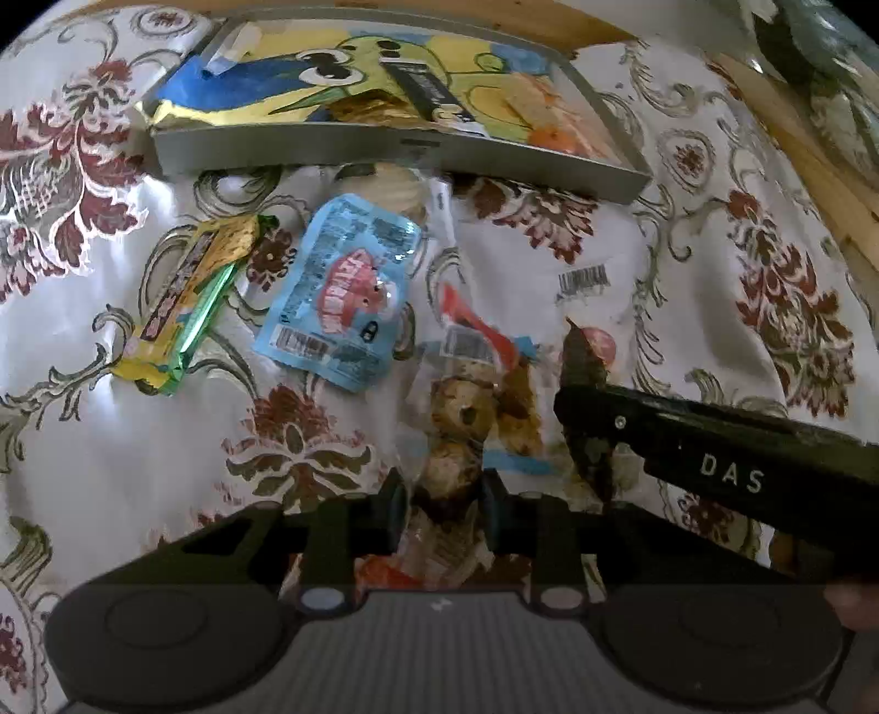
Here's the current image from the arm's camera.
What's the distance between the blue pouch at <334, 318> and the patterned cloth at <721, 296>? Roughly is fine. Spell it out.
Twenty-six centimetres

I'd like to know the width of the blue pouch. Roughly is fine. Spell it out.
Six centimetres

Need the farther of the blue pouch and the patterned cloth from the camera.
The patterned cloth

